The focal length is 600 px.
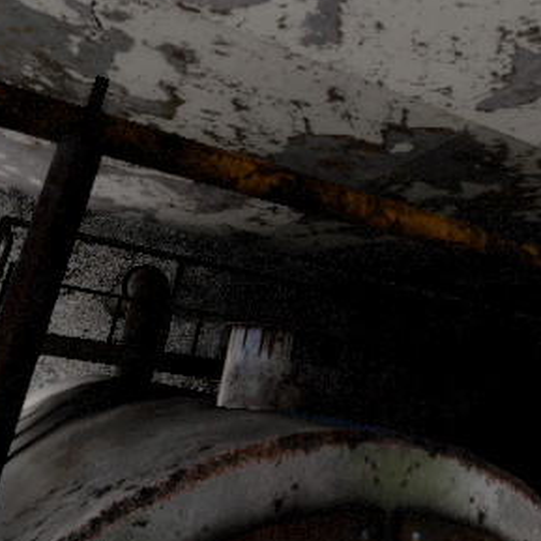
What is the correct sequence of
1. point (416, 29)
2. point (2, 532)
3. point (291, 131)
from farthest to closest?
point (291, 131)
point (416, 29)
point (2, 532)

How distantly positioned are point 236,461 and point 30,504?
1.03 metres

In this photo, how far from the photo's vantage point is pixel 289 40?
5.40 m

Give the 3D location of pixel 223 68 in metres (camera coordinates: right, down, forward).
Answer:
(-0.48, -2.16, 6.20)

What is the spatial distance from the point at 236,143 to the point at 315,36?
3.12m

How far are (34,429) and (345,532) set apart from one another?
371 cm

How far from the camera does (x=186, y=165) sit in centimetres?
196

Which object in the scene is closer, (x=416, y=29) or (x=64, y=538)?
(x=64, y=538)

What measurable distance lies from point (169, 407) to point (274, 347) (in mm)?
895

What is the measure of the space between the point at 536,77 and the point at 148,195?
26.4 ft

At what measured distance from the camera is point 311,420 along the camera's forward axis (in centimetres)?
296

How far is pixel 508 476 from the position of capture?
2741mm

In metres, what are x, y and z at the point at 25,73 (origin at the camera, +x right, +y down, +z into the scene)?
(-2.85, -2.38, 7.33)

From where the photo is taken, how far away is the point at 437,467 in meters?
2.61

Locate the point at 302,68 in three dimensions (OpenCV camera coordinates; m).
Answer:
(0.33, -2.07, 5.86)

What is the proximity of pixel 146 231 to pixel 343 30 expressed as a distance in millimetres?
9634

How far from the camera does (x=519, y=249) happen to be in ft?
7.75

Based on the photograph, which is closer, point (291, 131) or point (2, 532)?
point (2, 532)

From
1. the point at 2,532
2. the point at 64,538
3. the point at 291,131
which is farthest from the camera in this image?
the point at 291,131

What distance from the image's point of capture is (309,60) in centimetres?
569

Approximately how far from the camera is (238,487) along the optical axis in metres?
2.34

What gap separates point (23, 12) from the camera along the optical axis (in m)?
5.91
